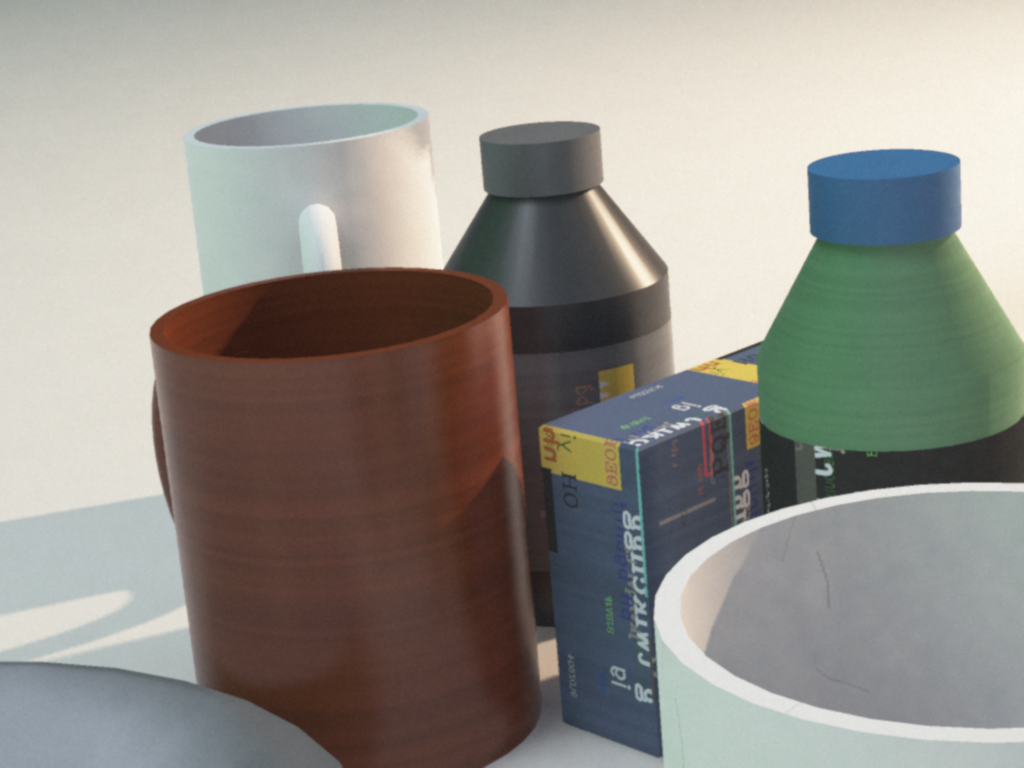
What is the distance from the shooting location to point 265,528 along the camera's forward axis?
43.2 cm

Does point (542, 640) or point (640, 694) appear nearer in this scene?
point (640, 694)

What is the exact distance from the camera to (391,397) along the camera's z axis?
0.424 meters

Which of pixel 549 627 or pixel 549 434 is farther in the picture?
pixel 549 627

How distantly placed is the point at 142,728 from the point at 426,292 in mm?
118

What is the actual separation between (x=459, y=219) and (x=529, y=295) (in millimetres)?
498

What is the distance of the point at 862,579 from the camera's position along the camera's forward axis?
0.277 meters

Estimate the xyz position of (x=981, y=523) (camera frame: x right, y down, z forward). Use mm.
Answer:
(61, 18, 275)

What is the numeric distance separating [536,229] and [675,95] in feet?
2.629

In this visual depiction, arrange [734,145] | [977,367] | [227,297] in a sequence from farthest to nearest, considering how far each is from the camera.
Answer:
[734,145], [227,297], [977,367]

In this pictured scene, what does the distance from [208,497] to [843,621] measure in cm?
19.3

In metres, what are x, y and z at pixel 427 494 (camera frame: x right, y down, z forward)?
(-0.017, 0.023, 0.433)

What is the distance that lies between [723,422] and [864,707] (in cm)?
17.1

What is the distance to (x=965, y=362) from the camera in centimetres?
40.4

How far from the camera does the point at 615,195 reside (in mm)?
1020

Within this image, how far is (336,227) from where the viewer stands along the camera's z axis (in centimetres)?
55.7

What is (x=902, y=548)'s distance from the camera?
10.91 inches

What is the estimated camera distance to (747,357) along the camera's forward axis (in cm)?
48.7

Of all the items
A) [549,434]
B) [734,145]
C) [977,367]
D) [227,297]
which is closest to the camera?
[977,367]

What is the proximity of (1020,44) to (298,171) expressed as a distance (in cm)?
91.2

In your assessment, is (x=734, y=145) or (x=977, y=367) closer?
(x=977, y=367)

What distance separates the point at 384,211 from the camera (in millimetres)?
576

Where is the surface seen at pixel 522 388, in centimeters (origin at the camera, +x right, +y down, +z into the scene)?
(0.3, 0.1, 50.8)
